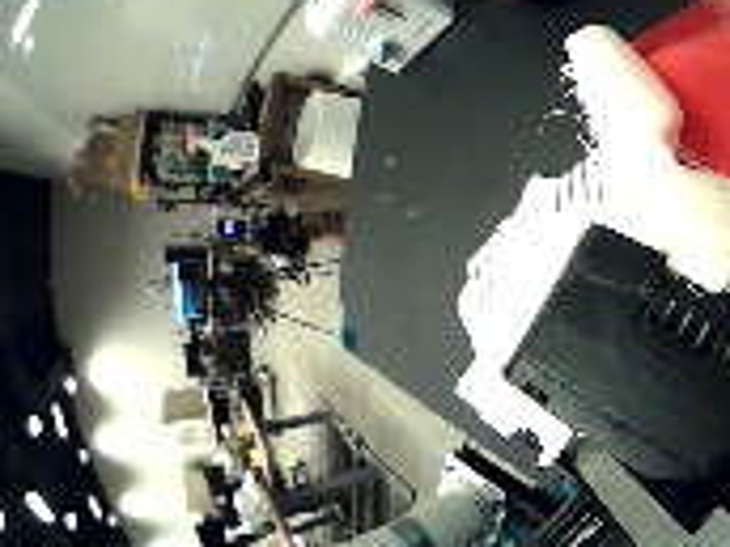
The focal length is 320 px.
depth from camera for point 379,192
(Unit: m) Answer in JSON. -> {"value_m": 0.577}
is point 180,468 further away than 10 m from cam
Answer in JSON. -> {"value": false}
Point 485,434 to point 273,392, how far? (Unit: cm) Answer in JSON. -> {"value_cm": 444.9}
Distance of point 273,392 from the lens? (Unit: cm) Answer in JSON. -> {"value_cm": 431.3}
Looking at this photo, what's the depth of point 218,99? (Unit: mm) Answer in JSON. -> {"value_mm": 1593}
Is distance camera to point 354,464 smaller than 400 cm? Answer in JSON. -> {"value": true}
